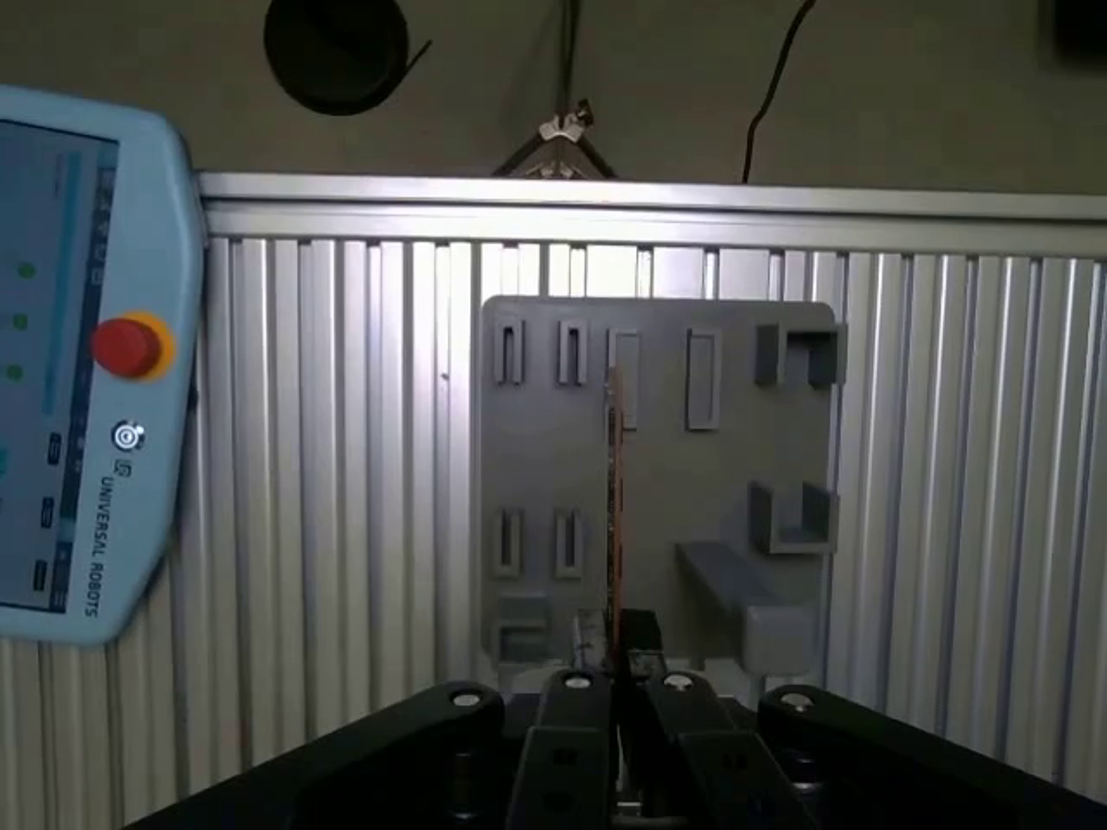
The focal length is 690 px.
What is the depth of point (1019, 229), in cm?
40.8
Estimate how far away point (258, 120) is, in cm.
117.0
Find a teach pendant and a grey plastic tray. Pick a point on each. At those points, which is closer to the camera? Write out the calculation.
Teach pendant: pixel (80, 365), depth ≈ 36.5 cm
Grey plastic tray: pixel (656, 571), depth ≈ 41.0 cm
Depths: 36.5 < 41.0
Answer: teach pendant
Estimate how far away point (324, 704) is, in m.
0.415
